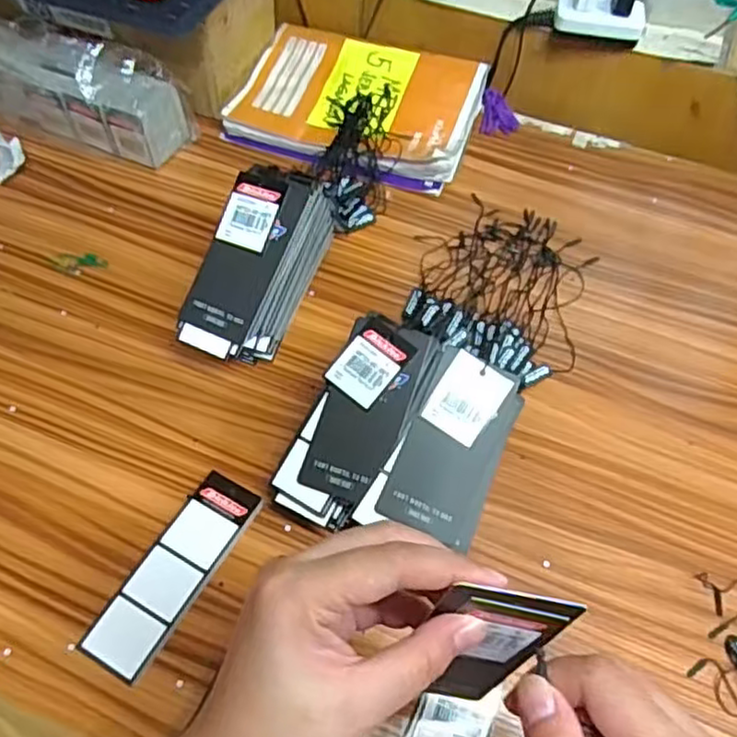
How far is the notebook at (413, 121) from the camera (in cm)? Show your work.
Edges: (224, 106), (463, 155)
Actual size ≈ 21.5 cm
Size in the image = √((463 - 224)² + (155 - 106)²) = 244 px
Focal length ≈ 690 px
Distance from the camera = focal length × actual size / size in the image = 690 × 21.5 / 244 = 60.8 cm
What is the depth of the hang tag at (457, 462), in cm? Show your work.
Edges: (487, 364), (418, 530)
Actual size ≈ 10.6 cm
Size in the image = √((487 - 418)² + (530 - 364)²) = 180 px
Distance from the camera = focal length × actual size / size in the image = 690 × 10.6 / 180 = 40.6 cm
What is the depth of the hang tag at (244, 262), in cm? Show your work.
Edges: (279, 169), (201, 352)
Actual size ≈ 12.9 cm
Size in the image = √((279 - 201)² + (352 - 169)²) = 199 px
Distance from the camera = focal length × actual size / size in the image = 690 × 12.9 / 199 = 44.7 cm
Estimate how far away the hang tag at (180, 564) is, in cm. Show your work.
Edges: (239, 485), (103, 667)
Actual size ≈ 13.1 cm
Size in the image = √((239 - 103)² + (667 - 485)²) = 227 px
Distance from the camera = focal length × actual size / size in the image = 690 × 13.1 / 227 = 39.8 cm
